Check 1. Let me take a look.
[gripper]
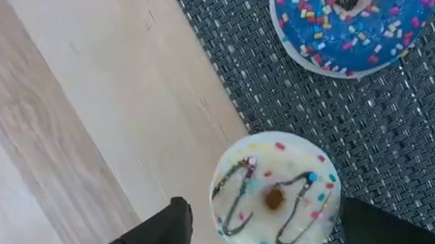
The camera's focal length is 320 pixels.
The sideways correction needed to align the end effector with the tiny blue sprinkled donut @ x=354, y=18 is 0.9 inches to the right.
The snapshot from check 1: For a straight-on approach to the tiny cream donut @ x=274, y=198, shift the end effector 0.1 inches to the right and 0.1 inches up.
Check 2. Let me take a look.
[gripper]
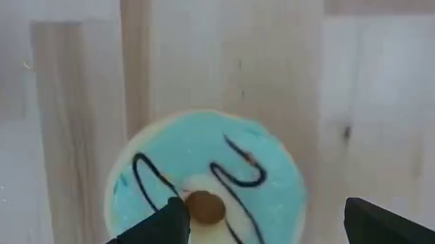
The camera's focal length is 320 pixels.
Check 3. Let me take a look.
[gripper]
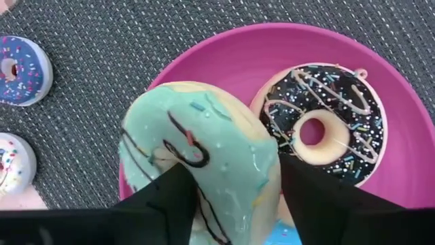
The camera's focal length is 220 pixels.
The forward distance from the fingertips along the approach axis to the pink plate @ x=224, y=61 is 2.1 inches.
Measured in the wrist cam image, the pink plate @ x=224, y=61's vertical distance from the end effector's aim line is 1.7 inches up.
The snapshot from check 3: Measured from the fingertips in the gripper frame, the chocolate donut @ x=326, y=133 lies 2.1 inches to the right, 0.2 inches up and 0.9 inches forward.
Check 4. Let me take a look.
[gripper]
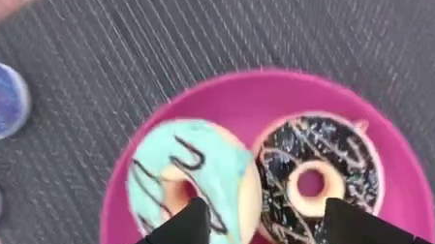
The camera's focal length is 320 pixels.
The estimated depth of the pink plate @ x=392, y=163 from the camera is 7.2 inches.
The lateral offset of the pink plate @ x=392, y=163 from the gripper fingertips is 3.1 inches to the right.
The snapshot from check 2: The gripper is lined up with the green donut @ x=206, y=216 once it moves 0.9 inches to the left and 0.4 inches down.
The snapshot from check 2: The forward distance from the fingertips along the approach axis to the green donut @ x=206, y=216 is 0.4 inches.
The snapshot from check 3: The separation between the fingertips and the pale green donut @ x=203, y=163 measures 1.3 inches.
